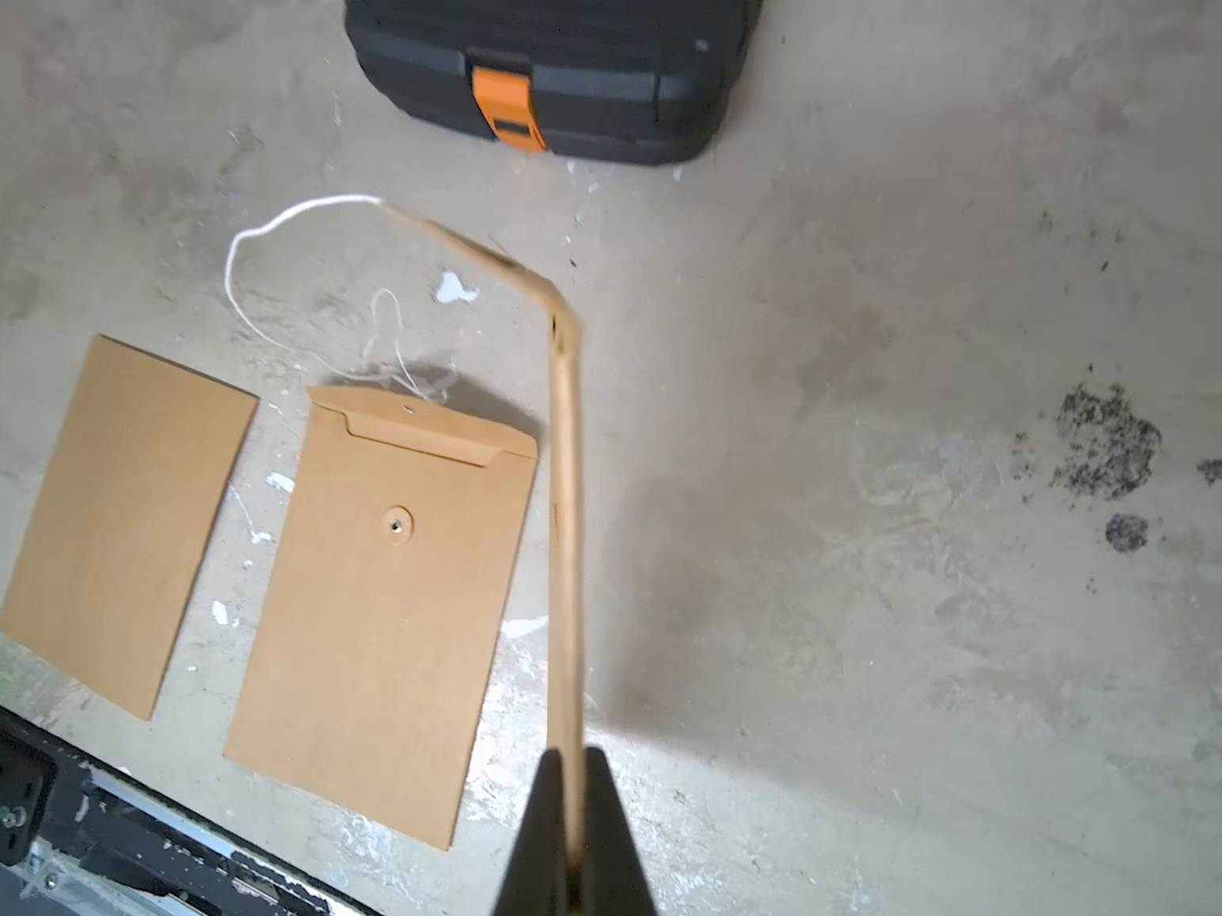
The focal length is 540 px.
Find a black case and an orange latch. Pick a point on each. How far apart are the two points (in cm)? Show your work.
Black case: pixel (631, 67), depth ~ 29.0 cm
Orange latch: pixel (499, 87), depth ~ 31.5 cm
Gap across the image ~ 7.5 cm
Depth gap = 31.5 - 29.0 = 2.5 cm
Straight-line distance = sqrt(gap across the image**2 + depth gap**2) = sqrt(7.5**2 + 2.5**2) = 7.9 cm
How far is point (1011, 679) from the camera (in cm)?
28.1
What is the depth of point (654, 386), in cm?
33.7
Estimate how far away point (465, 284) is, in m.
0.374
